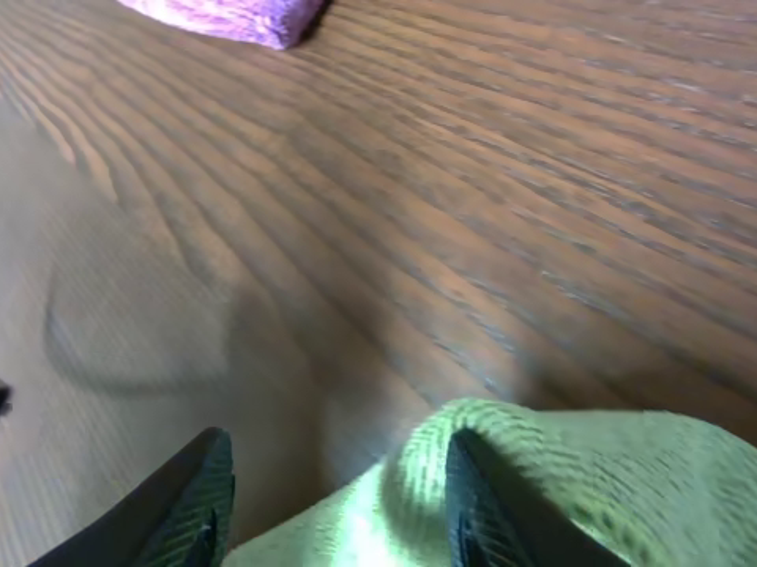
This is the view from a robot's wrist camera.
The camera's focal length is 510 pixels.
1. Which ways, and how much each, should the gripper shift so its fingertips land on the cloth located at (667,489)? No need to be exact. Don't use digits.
Six centimetres right, then zero centimetres down, then zero centimetres back.
